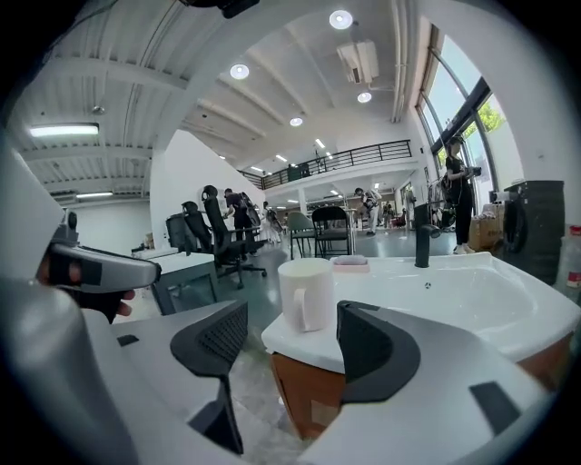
> Which is more close to camera, the surface at <247, 126> or the surface at <270, 288>?
The surface at <270, 288>.
> Locate a mug with one point.
<308, 293>
> How far is the surface at <378, 283> from where the picture was taken? In millimetres, please.
287 mm.
